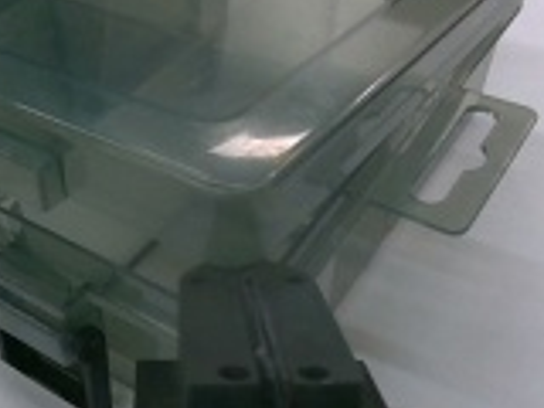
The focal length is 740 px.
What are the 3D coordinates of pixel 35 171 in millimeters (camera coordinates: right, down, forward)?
(-33, -5, 101)

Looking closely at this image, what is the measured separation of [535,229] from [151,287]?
0.12 m

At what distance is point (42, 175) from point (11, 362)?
0.06 metres

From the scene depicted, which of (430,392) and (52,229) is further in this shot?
(430,392)

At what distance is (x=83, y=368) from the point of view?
4.67 inches

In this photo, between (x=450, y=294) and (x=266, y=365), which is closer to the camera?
(x=266, y=365)

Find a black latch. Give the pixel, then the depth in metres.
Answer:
(45, 341), 0.116 metres

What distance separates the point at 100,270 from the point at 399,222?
3.77 inches

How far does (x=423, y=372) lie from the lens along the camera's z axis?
15.3 centimetres

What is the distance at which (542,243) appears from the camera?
183 mm

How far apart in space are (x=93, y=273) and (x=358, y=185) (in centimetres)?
4.4

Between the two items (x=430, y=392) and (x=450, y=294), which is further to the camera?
(x=450, y=294)

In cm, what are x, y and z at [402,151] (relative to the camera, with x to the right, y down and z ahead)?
(2.2, -0.9, 13.4)

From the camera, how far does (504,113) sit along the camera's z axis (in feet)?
0.51

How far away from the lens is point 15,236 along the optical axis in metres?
0.12

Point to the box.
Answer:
(52,22)

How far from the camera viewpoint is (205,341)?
3.19 inches

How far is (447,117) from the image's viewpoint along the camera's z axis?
6.08 inches

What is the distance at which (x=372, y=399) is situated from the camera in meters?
0.08
